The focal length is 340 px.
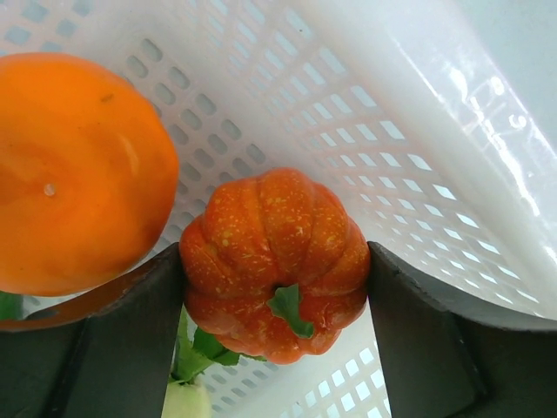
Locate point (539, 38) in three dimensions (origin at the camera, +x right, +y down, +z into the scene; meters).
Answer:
(0.110, -0.073, 0.141)

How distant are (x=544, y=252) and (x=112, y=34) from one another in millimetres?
222

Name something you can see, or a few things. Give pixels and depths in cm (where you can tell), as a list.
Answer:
- orange (75, 166): 10.5 cm
- white radish (187, 402)
- ribbed red-orange fruit (270, 245): 11.4 cm

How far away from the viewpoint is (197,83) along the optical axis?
0.440 feet

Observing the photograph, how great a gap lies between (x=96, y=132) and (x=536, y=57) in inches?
7.00

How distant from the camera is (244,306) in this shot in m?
0.119

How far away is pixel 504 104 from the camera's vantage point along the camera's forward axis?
14.8cm

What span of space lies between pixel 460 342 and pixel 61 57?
136 mm

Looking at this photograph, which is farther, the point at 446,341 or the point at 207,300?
the point at 207,300

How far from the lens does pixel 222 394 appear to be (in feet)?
0.654

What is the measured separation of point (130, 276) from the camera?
0.102 meters

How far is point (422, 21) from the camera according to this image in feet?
0.445

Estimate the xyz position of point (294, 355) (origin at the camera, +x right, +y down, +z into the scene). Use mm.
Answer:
(5, 54, 126)

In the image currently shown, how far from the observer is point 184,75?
0.437 ft

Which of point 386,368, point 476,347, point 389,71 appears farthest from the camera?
point 389,71

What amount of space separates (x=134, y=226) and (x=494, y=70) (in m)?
0.160

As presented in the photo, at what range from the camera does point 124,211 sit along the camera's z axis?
0.366 feet

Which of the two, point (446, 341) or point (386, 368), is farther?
point (386, 368)
